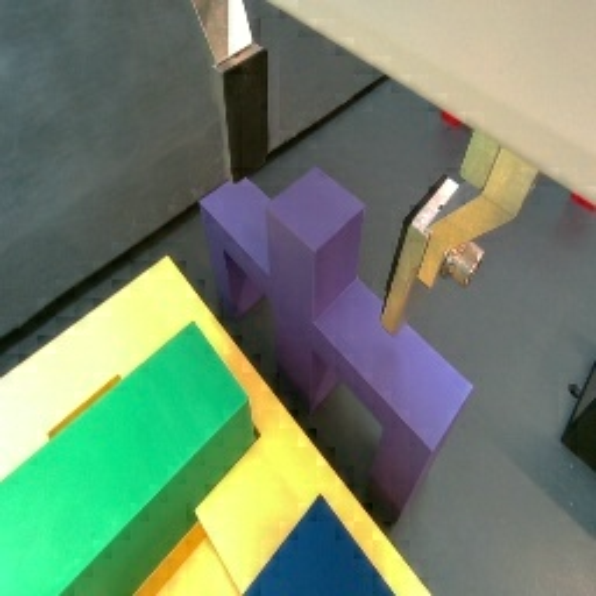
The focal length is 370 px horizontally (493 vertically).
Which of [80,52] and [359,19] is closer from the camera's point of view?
[359,19]

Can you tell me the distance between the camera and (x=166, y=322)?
182 mm

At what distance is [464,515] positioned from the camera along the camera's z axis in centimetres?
18.7

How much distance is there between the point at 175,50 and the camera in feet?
0.963

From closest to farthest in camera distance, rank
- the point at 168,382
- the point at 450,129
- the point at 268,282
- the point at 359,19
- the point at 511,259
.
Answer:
the point at 359,19
the point at 168,382
the point at 268,282
the point at 511,259
the point at 450,129

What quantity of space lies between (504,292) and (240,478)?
0.218 m

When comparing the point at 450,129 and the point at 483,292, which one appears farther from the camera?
the point at 450,129

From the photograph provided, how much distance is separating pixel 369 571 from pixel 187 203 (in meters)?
0.252

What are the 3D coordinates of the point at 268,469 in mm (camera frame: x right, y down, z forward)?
(-9, 50, 145)

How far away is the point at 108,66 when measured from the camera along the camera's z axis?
0.879ft

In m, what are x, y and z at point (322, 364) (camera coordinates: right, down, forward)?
(0.017, 0.026, 0.195)

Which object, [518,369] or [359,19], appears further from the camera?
[518,369]

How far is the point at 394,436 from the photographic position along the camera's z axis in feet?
0.497

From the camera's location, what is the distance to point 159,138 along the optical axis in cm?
28.6

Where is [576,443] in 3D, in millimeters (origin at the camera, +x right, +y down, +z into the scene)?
(157, 59, 198)

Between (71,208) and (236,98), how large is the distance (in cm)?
17.1

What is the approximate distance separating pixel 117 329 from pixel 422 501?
170 mm

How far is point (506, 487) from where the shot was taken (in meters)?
0.193

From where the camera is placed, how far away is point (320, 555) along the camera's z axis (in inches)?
4.12

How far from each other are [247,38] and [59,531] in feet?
0.481

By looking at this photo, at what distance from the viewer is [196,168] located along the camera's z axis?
302 millimetres

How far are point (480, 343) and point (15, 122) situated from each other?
327 mm

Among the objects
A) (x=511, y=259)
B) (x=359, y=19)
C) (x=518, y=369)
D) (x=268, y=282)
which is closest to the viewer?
(x=359, y=19)
